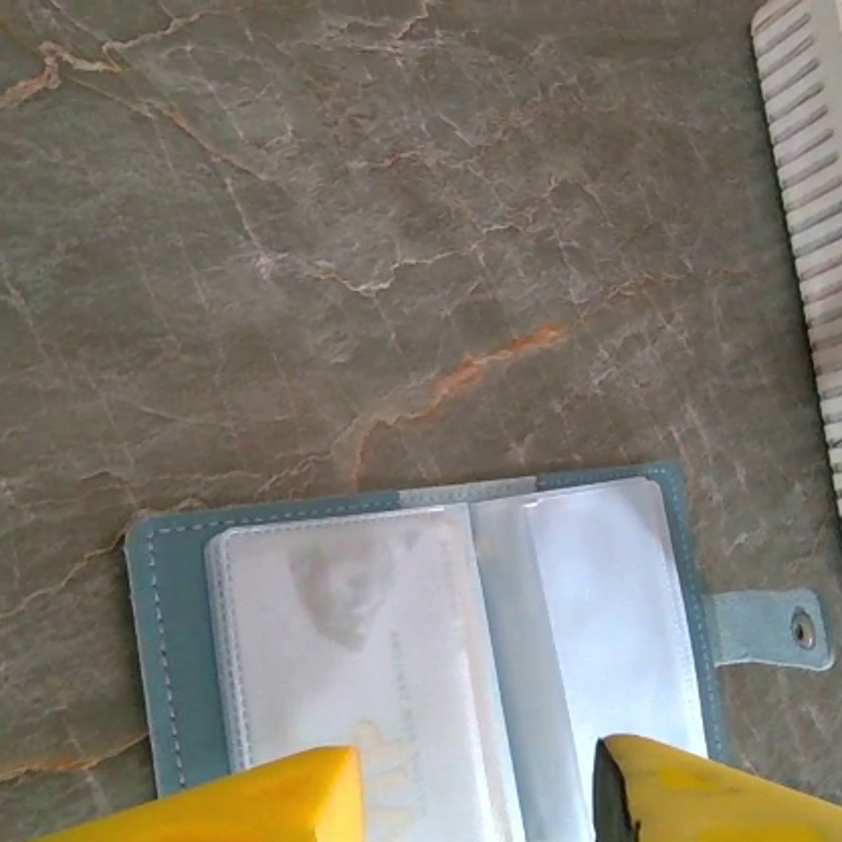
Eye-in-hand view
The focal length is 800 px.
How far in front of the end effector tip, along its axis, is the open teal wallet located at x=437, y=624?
Around 7 cm forward.
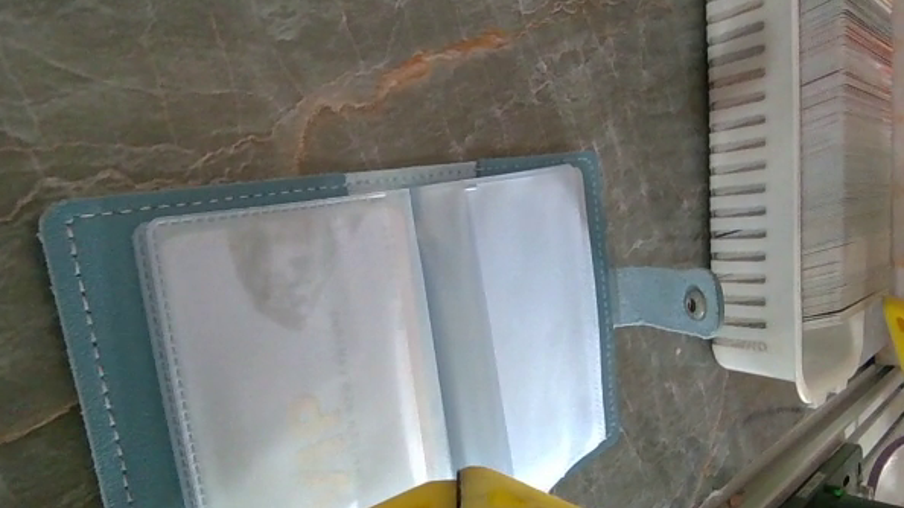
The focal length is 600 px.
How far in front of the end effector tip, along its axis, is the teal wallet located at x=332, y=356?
Around 4 cm forward.
